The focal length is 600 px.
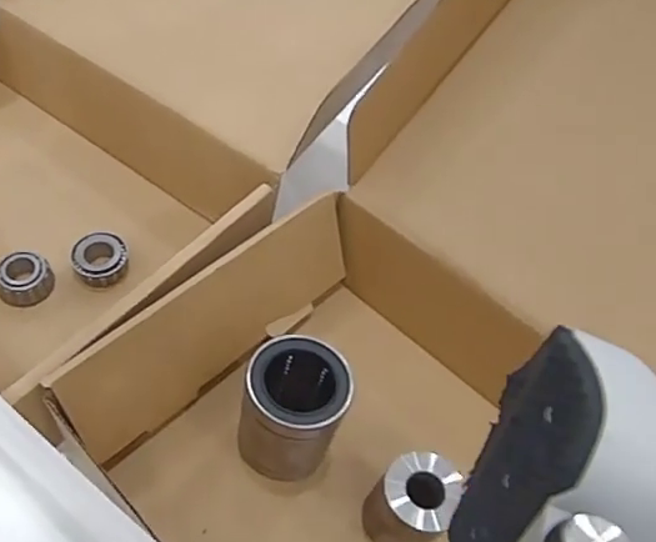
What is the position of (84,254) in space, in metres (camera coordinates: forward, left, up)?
(0.372, 0.159, 0.013)

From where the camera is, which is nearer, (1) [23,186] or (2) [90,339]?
(2) [90,339]

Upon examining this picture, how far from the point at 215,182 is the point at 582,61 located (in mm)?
220

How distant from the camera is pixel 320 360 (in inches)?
11.38

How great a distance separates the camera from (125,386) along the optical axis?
0.952 feet

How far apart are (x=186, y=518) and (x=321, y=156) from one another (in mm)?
222

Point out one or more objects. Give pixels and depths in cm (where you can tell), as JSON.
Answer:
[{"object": "dark sleeve", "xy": [299, 407]}, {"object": "ring bearing", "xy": [21, 275]}, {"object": "shorter bright bushing", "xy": [417, 500], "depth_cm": 28.4}]

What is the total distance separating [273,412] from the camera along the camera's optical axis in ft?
0.866

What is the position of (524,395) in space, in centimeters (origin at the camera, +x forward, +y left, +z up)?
(11.0, -3.4, -2.2)

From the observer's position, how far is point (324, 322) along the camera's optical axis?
0.378m

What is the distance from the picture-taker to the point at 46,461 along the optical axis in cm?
21.8

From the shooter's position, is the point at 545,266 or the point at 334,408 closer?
the point at 334,408

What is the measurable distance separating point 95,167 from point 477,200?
0.274 m

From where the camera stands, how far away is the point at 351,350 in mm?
369

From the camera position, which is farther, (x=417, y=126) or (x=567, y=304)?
(x=417, y=126)

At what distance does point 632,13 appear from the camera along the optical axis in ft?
1.093

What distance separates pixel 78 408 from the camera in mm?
274

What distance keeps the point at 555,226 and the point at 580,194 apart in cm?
2.0
